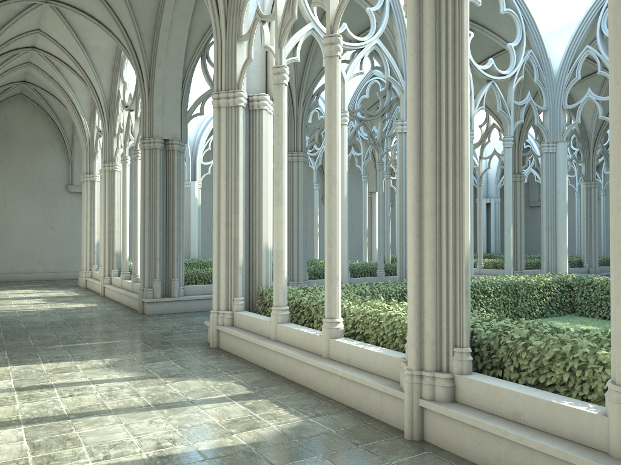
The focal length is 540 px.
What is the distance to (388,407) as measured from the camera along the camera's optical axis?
497 cm

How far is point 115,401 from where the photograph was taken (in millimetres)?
5658

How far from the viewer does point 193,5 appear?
1197cm

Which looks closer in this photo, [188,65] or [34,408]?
[34,408]

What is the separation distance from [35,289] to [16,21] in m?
8.87

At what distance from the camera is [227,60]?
8544 millimetres

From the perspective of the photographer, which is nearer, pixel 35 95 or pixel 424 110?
pixel 424 110

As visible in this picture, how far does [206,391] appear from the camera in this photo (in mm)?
6043

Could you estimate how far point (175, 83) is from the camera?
41.4ft

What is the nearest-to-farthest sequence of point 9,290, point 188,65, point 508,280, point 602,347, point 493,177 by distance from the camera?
point 602,347, point 508,280, point 188,65, point 9,290, point 493,177

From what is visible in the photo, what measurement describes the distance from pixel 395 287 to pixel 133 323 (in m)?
5.43

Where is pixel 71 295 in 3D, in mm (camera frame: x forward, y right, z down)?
(16573, -7354, 1934)

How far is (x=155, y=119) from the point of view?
40.8ft

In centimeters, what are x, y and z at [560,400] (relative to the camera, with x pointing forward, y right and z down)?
(374, 174, 117)

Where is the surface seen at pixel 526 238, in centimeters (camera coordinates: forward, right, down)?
(3372, 1356, 40)

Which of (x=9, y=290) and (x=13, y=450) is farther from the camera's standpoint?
(x=9, y=290)

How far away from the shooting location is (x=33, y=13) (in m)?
14.2

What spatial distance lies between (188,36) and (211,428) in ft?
33.2

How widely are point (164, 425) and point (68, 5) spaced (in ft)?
39.8

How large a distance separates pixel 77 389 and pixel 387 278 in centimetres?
1126

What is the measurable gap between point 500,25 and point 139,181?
9949mm

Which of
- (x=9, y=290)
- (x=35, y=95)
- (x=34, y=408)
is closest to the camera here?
(x=34, y=408)

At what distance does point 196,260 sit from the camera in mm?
20850
